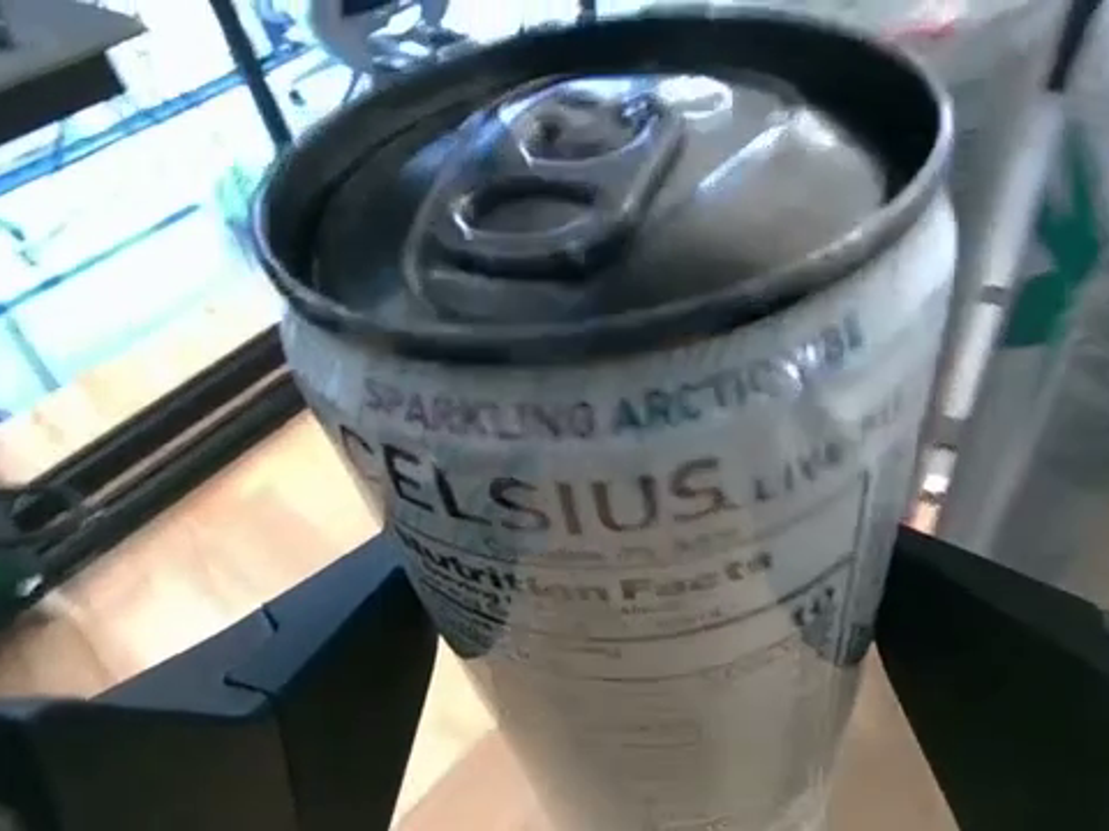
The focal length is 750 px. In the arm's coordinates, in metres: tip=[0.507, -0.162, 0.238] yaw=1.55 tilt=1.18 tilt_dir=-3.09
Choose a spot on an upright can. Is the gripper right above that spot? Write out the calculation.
Upright can: pixel (620, 347)
Going straight down, the gripper lands at: (671, 542)
Offset right in the image ≈ 0.001 m
Offset up in the image ≈ -0.029 m, after correcting for the viewing angle (in raw pixels, the point is above the landing spot)
Image right, in the arm's axes = (cos(yaw), sin(yaw)) = (cos(1.55), sin(1.55)) = (0.021, 1.000)
Image up, in the arm's axes = (-sin(yaw), cos(yaw)) = (-1.000, 0.021)
Move = offset right × image right + offset up × image up = 0.001 × (0.021, 1.000) + (-0.029) × (-1.000, 0.021) = (0.029, 0.000) m
Target = tip + move = (0.507, -0.162) + (0.029, 0.000) = (0.536, -0.162) m
Length of the move = √(0.029² + 0.000²) = 0.029 m
Lined up (within 0.02 m)? 0.029 ≥ 0.02, so no
